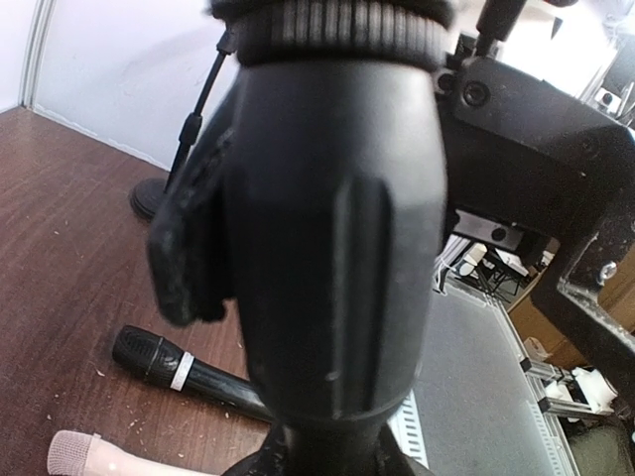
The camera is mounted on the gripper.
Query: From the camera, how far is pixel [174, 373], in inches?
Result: Maybe 10.0 inches.
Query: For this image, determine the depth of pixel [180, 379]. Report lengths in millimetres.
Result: Pixel [180, 379] sits about 256 millimetres away.
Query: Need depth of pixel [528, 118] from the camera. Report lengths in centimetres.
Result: Approximately 7.6 centimetres.
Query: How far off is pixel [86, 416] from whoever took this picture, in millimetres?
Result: Close to 208 millimetres.
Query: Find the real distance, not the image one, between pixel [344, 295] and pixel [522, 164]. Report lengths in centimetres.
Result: That's roughly 7.6 centimetres.
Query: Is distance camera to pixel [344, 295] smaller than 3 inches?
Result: yes
